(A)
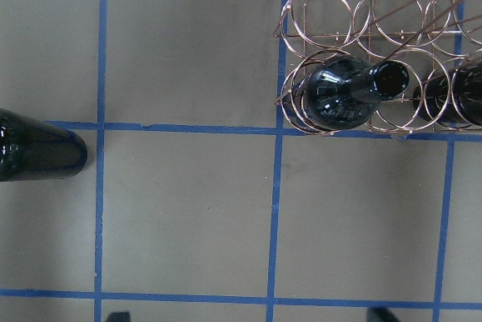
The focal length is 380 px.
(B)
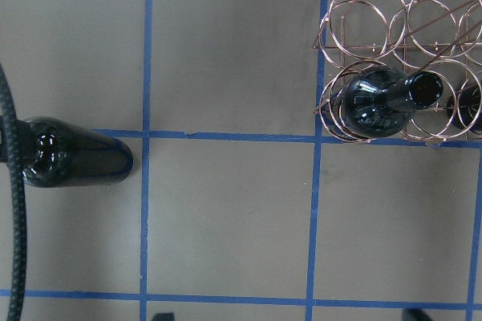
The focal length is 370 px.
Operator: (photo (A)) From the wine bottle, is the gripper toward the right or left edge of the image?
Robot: left
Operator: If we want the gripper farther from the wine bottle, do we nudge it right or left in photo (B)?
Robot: left
